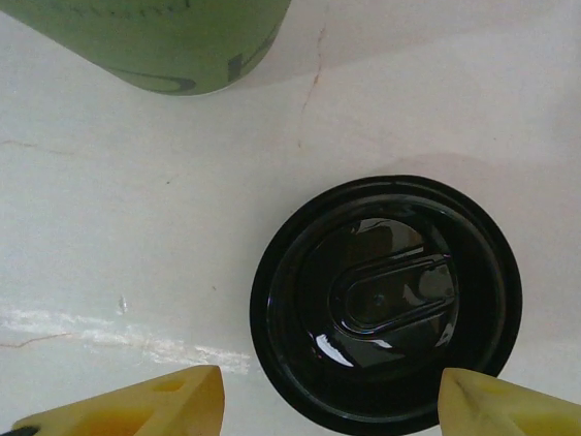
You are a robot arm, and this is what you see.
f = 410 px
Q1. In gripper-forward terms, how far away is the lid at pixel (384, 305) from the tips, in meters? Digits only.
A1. 0.051

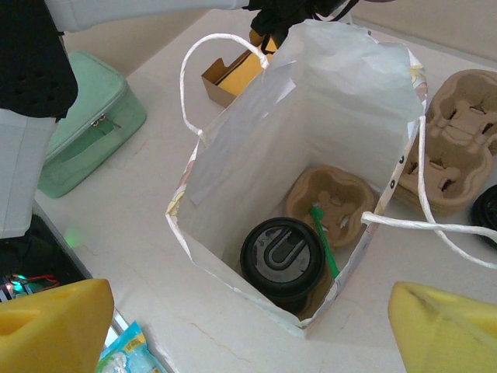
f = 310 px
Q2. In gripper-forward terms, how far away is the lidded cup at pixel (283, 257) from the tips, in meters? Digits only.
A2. 0.176

